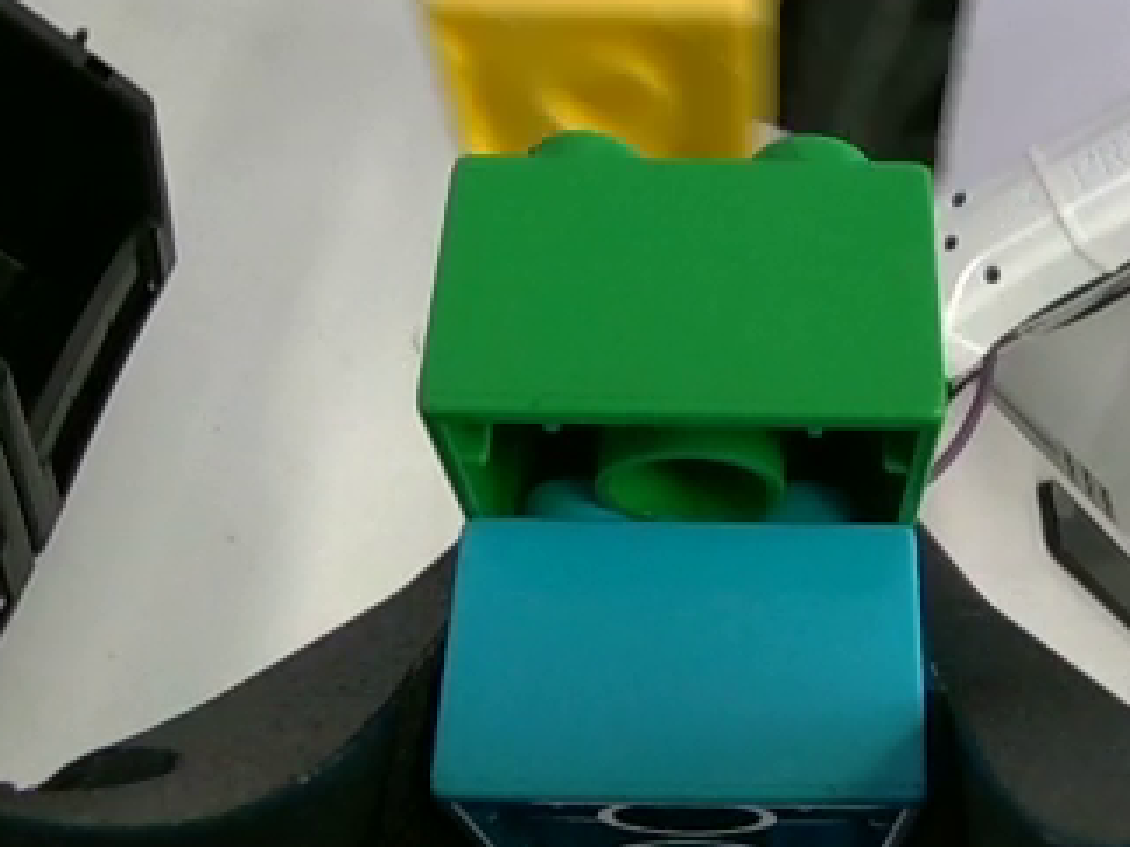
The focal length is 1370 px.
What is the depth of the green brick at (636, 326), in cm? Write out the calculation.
Actual size: about 2.9 cm
Opposite edges: (432, 324), (939, 329)
Apparent size = sqrt((939 - 432)^2 + (329 - 324)^2) = 507 px
Depth = focal length * actual size / apparent size = 1370 * 2.9 / 507 = 7.8 cm
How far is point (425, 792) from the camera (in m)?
0.088
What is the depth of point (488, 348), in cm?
7.7
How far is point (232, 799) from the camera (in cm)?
6.9
